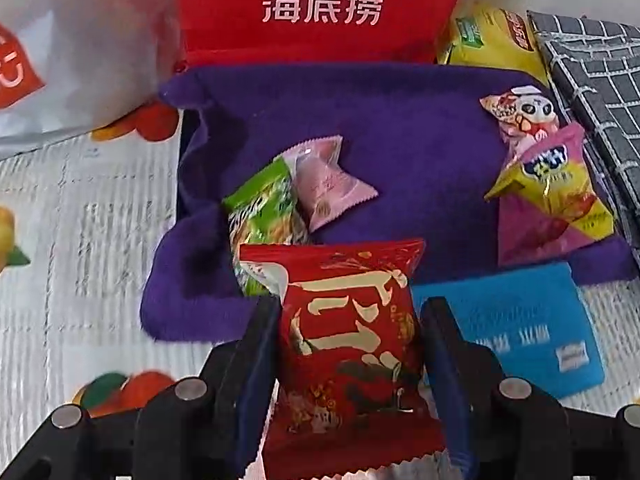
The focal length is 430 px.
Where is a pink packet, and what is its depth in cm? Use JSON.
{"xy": [329, 192], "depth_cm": 29.4}
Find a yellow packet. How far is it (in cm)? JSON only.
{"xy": [494, 39], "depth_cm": 40.5}
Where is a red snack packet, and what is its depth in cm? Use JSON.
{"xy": [351, 408], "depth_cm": 9.4}
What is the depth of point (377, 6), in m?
0.317
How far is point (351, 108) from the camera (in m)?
0.370
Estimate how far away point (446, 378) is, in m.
0.085
